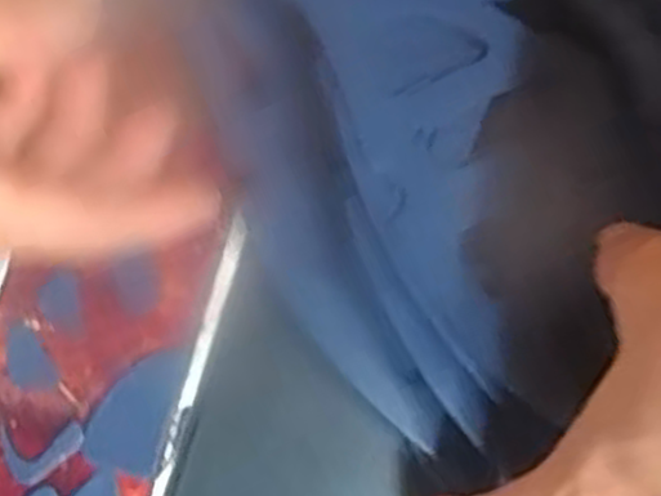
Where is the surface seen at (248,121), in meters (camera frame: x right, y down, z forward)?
(-0.024, -0.037, 0.289)

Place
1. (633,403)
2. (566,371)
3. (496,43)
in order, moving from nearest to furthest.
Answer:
(633,403) → (566,371) → (496,43)

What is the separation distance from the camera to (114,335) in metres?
0.294

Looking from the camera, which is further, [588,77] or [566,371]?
[588,77]

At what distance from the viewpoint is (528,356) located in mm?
249

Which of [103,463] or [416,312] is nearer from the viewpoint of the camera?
[416,312]

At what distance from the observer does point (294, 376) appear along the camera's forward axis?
294 mm

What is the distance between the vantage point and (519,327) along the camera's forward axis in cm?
25.3

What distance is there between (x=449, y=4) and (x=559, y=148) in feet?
0.164

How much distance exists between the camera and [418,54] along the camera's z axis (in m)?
0.272

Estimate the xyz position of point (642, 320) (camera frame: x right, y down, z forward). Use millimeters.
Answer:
(62, 15, 206)

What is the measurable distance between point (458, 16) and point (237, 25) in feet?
0.202

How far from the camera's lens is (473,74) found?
10.67 inches

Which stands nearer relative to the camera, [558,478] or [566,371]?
[558,478]

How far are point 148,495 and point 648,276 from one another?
0.156 metres

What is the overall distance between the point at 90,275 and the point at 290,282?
0.060m

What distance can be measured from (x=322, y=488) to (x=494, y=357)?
0.240 ft

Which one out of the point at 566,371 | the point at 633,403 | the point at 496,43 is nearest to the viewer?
the point at 633,403

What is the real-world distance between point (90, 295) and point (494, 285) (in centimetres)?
11.9

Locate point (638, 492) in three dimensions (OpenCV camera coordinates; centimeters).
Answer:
(6.1, 4.9, 20.3)

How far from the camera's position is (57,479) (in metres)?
0.285

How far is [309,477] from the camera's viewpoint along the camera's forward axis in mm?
290

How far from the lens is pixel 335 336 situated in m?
0.282
